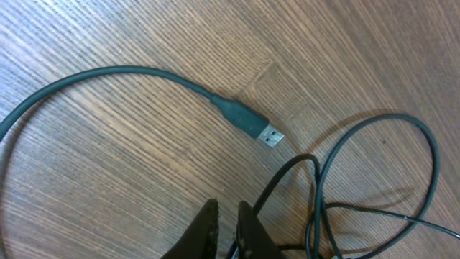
pointing line of jaws within 4.1 centimetres of the USB plug at (245, 118)
Answer yes or no.
Yes
How far is the USB plug at (245, 118) from me, looking through this camera? Roughly is fine. Don't use digits.
Fourteen centimetres
